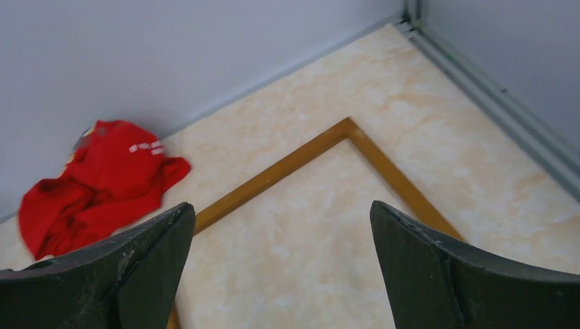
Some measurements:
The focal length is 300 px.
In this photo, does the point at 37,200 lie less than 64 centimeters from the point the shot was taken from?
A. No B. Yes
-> B. Yes
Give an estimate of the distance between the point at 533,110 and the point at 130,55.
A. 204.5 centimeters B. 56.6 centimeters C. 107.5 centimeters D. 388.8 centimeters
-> B. 56.6 centimeters
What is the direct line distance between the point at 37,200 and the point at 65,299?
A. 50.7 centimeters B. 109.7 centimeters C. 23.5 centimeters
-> A. 50.7 centimeters
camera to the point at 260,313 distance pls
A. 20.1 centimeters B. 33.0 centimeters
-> B. 33.0 centimeters
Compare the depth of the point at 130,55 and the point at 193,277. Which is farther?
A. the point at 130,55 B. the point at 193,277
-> A. the point at 130,55
